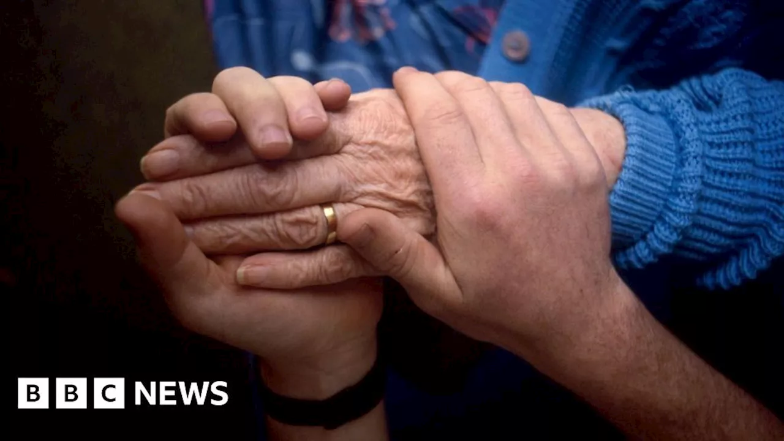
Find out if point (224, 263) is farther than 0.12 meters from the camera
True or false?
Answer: true
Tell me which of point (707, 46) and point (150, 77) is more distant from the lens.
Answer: point (707, 46)
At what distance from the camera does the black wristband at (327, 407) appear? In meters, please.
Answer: 0.319
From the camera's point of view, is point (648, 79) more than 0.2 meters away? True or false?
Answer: true
